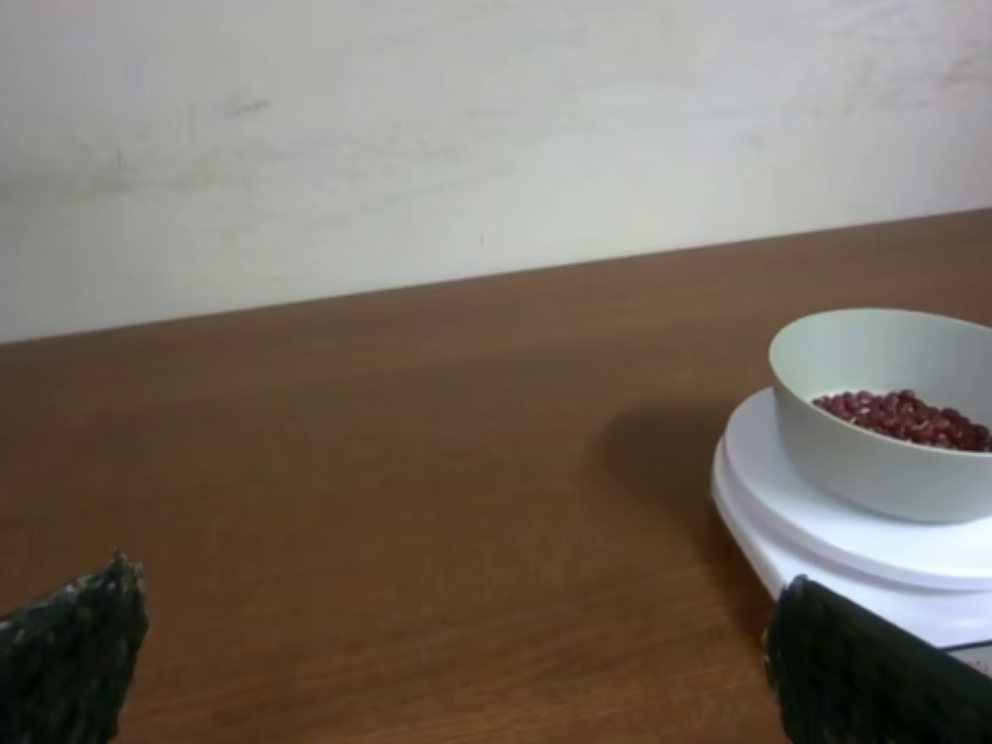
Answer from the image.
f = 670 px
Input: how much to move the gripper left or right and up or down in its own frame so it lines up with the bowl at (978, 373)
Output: 23.9 centimeters right, 6.5 centimeters down
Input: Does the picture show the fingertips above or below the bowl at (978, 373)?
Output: below
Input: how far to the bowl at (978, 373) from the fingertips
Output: 32.4 centimeters
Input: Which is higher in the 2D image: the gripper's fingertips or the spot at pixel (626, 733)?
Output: the gripper's fingertips
